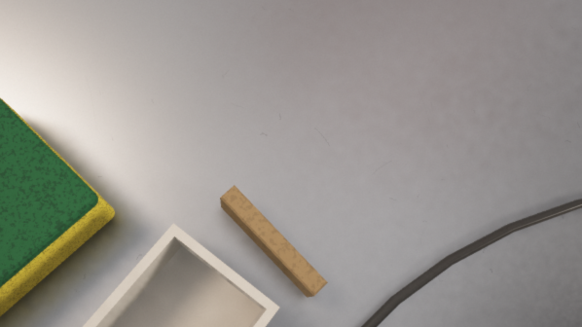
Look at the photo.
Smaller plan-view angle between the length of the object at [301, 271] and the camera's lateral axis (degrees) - 46 degrees
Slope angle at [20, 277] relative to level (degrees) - 89 degrees
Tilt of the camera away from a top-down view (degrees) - 18 degrees
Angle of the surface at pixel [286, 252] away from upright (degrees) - 90 degrees
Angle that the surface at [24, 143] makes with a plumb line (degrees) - 90 degrees
